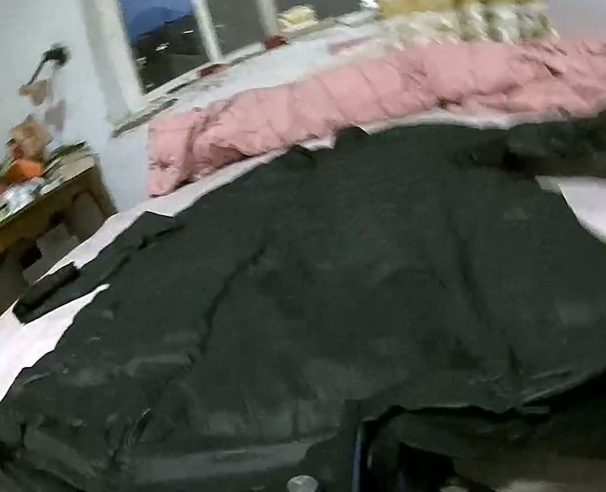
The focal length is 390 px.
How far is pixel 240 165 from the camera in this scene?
110.4cm

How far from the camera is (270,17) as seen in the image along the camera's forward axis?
55.77 inches

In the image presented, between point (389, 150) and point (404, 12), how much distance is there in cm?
84.2

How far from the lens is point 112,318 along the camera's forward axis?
37.0 centimetres

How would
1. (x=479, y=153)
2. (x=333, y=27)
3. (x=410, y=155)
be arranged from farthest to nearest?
(x=333, y=27), (x=410, y=155), (x=479, y=153)

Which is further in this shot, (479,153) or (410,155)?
(410,155)

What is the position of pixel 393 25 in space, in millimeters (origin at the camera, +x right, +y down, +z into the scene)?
(263, -766, 1138)

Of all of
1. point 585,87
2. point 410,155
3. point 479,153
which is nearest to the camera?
point 479,153

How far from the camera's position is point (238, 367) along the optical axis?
0.210 m

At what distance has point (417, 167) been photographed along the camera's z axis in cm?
47.9

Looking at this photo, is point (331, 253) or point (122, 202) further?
point (122, 202)

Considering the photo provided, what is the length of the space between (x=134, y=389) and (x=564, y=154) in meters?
0.444

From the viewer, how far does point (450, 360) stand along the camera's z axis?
167mm

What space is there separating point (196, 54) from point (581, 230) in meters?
1.713

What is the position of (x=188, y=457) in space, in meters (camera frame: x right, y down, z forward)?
(-0.059, 0.096, 0.157)

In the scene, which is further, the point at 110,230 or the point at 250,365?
the point at 110,230

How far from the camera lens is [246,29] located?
4.773 ft

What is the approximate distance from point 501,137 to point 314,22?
3.799 feet

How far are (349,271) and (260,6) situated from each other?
1556mm

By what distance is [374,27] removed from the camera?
1226 mm

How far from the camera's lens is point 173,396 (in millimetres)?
205

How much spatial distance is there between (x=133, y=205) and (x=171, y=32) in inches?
32.39

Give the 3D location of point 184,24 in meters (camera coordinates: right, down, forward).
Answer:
(-0.574, -1.015, 1.491)
